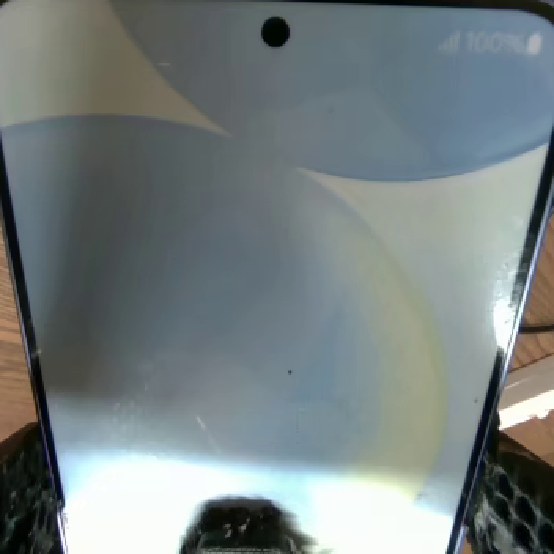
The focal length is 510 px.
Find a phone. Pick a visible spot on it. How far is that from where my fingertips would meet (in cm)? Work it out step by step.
Where the fingertips would meet: pixel (267, 452), depth ~ 9.5 cm
Phone: pixel (276, 151), depth ~ 6.4 cm
Forward = object depth - fingertip depth = 6.4 - 9.5 = -3.1 cm
Right of the fingertips ~ 0.1 cm
Down from the fingertips ~ -4.9 cm
Total distance = sqrt(forward**2 + right**2 + down**2) = sqrt((-3.1)**2 + 0.1**2 + (-4.9)**2) = 5.8 cm
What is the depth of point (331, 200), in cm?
6.7
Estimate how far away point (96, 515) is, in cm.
9.2
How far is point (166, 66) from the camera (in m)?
0.060
